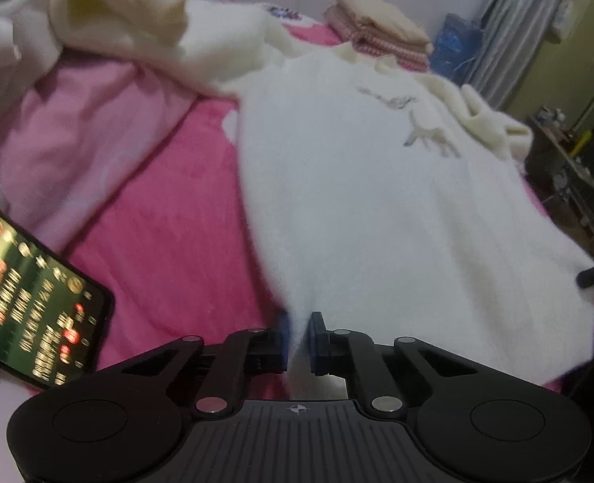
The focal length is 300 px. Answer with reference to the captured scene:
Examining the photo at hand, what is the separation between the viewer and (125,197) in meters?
0.181

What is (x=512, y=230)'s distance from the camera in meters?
0.293

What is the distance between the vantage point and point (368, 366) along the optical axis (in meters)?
0.079

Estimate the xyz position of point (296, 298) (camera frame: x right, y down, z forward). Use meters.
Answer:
(-0.001, 0.031, 0.161)

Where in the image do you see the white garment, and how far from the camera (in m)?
[378, 210], 0.239 m

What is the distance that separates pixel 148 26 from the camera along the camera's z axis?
159 millimetres

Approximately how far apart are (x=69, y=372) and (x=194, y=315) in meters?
0.083

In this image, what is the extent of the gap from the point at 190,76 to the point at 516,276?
377 mm

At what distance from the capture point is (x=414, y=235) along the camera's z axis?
0.235 meters

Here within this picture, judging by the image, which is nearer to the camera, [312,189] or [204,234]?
[204,234]

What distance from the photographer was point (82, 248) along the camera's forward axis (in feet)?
0.503

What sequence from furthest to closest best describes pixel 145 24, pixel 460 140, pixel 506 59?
pixel 506 59
pixel 460 140
pixel 145 24

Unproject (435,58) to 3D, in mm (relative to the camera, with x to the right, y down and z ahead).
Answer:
(791, -1058, 1334)

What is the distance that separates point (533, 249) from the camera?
0.936 feet

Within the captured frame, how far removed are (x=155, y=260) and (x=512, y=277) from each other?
0.310 m

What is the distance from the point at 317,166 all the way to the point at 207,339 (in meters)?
0.167

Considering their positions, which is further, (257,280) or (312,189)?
(312,189)

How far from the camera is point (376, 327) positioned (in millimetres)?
173
